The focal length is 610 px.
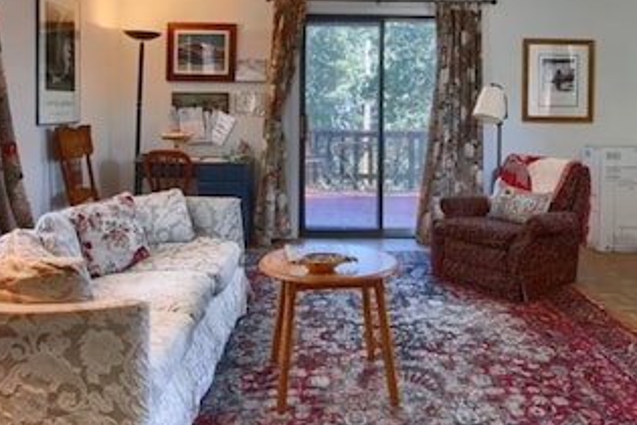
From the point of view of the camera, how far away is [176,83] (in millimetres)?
5425

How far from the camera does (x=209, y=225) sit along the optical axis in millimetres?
3673

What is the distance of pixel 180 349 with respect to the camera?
2236 millimetres

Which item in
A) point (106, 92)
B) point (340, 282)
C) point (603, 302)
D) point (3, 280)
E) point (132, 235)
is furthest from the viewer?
point (106, 92)

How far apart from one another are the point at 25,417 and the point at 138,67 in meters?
4.03

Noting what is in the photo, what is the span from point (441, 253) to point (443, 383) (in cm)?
160

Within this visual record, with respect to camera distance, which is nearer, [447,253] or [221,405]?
[221,405]

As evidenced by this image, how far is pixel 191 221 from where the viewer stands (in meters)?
3.67

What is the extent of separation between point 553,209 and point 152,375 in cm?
292

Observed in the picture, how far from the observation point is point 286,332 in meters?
2.54

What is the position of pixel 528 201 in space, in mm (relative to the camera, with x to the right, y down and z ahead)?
(1438, -87, 4109)

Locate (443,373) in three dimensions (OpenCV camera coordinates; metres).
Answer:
(0.57, 0.71, 2.85)

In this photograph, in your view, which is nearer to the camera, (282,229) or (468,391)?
(468,391)

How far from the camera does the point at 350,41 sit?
5.40 metres

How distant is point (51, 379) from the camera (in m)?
1.79

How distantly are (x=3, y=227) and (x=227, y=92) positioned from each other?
2529 mm

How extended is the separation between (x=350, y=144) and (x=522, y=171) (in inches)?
67.6

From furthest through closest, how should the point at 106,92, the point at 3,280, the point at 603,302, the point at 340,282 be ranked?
the point at 106,92, the point at 603,302, the point at 340,282, the point at 3,280

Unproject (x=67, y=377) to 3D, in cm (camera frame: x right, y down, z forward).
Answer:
(-68, 44, 179)

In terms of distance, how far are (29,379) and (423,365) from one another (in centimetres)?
174

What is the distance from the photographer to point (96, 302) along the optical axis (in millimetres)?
1770

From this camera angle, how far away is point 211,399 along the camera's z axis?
104 inches
